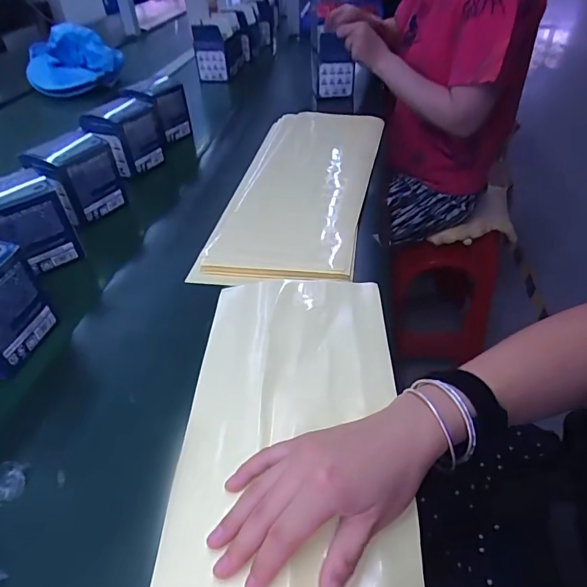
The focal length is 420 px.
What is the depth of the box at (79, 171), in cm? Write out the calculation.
Opposite edges: (58, 137), (95, 221)
True size ~ 12.2 cm
Size in the image = sqrt((95 - 58)**2 + (221 - 137)**2) = 92 px
Depth = focal length * true size / size in the image = 420 * 12.2 / 92 = 55.7 cm
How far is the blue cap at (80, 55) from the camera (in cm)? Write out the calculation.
Opposite edges: (28, 60), (123, 59)
True size ~ 22.6 cm
Size in the image = sqrt((123 - 28)**2 + (60 - 59)**2) = 95 px
Depth = focal length * true size / size in the image = 420 * 22.6 / 95 = 99.9 cm
